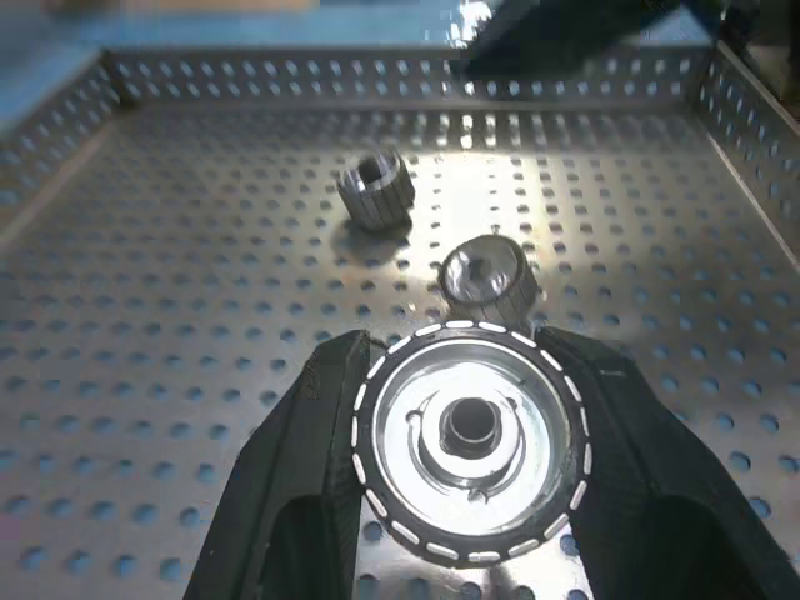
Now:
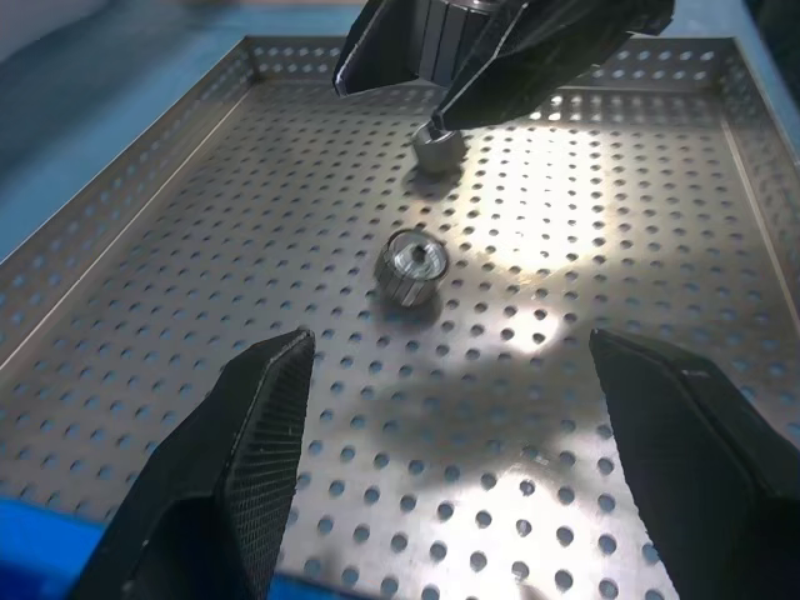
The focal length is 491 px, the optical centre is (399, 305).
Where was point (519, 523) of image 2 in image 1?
out of view
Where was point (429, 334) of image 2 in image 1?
hidden
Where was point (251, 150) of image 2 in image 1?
[118, 204]
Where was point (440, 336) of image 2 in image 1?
hidden
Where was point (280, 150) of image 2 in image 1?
[159, 203]
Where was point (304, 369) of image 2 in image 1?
on the gripper
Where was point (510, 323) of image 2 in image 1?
hidden
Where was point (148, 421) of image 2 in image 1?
out of view
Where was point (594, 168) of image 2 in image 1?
[577, 209]
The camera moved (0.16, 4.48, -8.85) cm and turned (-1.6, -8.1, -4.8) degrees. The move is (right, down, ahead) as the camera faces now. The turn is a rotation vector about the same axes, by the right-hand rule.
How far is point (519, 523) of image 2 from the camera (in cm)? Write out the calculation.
In image 1: out of view, so can't triangulate
Depth: about 18.3 cm
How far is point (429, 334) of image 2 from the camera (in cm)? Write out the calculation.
In image 1: hidden, so can't triangulate
Depth: about 24.6 cm
